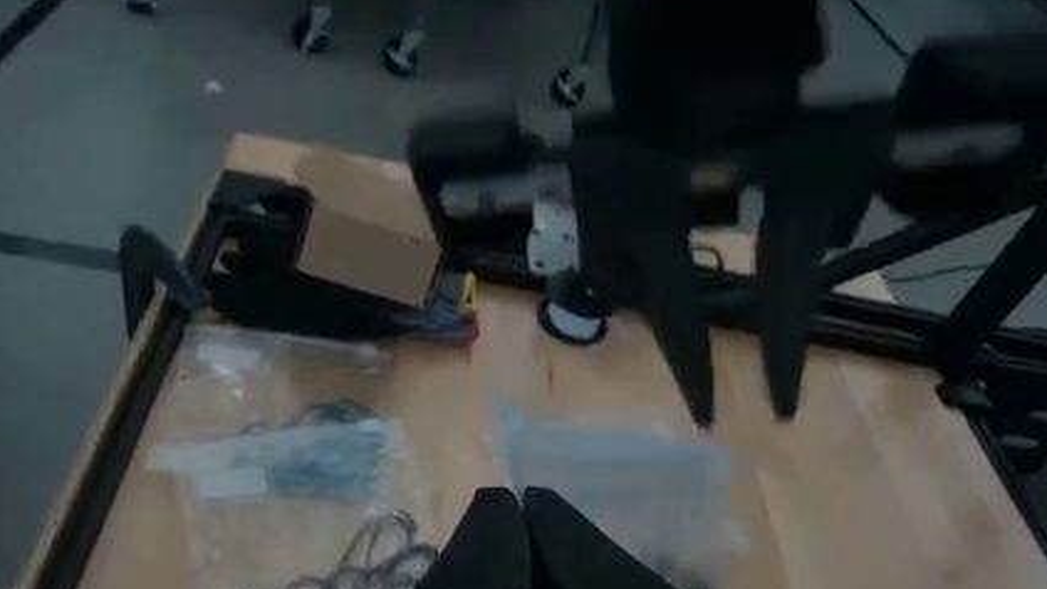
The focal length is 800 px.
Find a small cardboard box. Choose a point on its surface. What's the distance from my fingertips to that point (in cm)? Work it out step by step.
Where the fingertips would meet: pixel (532, 523), depth ≈ 11.0 cm
Small cardboard box: pixel (367, 248), depth ≈ 59.1 cm
Ahead = object depth - fingertip depth = 59.1 - 11.0 = 48.1 cm
Right of the fingertips ≈ -7.7 cm
Down from the fingertips ≈ -11.8 cm
Total distance = √(ahead² + right² + down²) = √(48.1² + (-7.7)² + (-11.8)²) = 50.1 cm
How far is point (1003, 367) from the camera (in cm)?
81.0
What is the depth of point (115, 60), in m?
2.386
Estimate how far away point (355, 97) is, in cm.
252.6
